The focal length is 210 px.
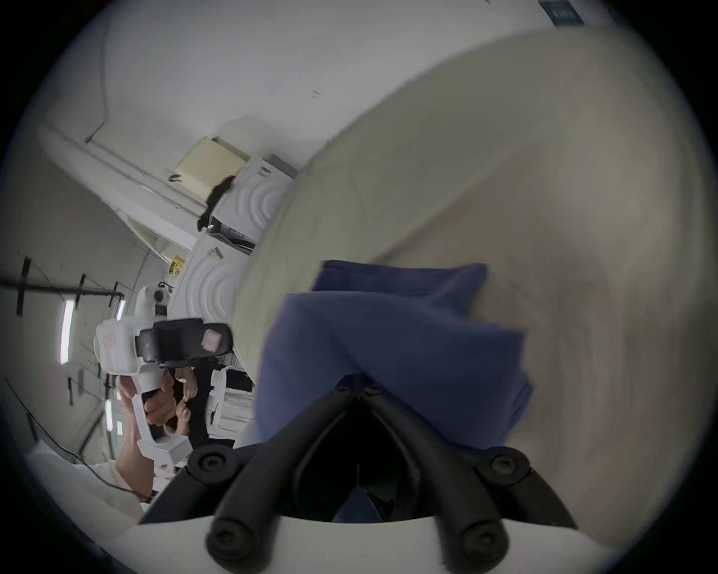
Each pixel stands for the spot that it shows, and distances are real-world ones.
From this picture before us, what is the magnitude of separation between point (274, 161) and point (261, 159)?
0.202 m

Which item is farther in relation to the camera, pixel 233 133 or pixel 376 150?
pixel 233 133

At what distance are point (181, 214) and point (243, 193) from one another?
1036mm

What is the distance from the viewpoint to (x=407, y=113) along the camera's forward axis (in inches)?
11.38

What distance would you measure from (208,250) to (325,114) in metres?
1.014

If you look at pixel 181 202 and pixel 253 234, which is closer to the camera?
pixel 253 234

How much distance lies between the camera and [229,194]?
3.511 ft

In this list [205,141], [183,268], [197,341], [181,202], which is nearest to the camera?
[197,341]

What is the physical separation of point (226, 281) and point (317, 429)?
1.254 m

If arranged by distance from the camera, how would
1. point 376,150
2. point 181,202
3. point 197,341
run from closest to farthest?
point 197,341 < point 376,150 < point 181,202

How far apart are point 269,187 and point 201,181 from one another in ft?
1.740

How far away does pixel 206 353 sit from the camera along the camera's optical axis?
176 mm

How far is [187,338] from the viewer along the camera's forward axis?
16.9cm

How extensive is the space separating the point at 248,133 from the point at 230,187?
49.0 centimetres

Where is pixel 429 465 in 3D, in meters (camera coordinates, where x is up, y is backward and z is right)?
(-0.051, -0.045, 0.020)

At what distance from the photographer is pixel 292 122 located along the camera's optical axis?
102.1 centimetres

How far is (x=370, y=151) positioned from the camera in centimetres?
31.9

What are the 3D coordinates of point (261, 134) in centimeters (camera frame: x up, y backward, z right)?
(107.2, -113.2, -68.0)

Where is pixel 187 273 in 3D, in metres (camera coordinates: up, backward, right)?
(0.076, -0.914, -0.941)

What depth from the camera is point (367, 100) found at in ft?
2.623

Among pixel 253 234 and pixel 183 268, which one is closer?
pixel 183 268

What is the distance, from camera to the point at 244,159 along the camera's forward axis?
1174 mm

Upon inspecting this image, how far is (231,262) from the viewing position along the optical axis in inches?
42.94
